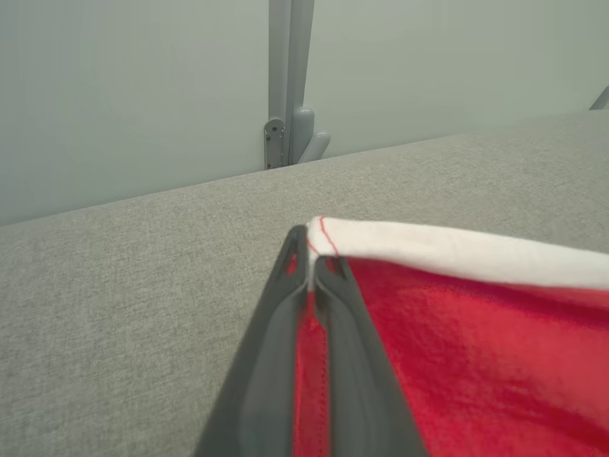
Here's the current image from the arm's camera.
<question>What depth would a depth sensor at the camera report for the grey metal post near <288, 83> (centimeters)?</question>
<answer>46.2</answer>
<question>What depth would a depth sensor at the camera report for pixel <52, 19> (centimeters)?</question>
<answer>30.1</answer>
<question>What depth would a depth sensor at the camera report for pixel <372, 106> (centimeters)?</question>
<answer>56.3</answer>
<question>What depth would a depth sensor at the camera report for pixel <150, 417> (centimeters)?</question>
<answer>12.4</answer>
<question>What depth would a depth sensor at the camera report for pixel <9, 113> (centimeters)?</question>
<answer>34.7</answer>
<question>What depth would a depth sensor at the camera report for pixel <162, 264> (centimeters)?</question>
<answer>17.3</answer>
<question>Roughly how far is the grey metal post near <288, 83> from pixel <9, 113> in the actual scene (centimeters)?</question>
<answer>35.9</answer>
